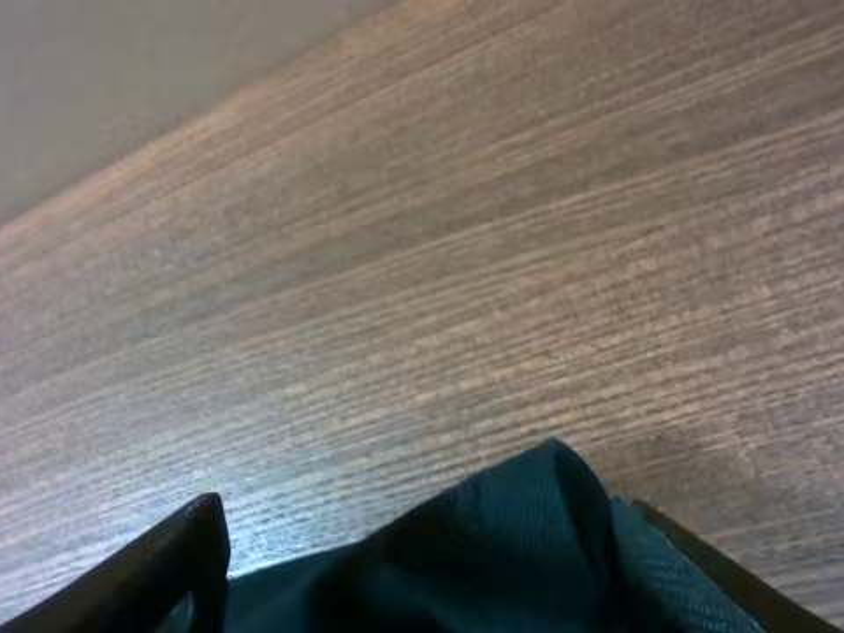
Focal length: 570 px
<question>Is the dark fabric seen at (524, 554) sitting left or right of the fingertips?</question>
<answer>Right</answer>
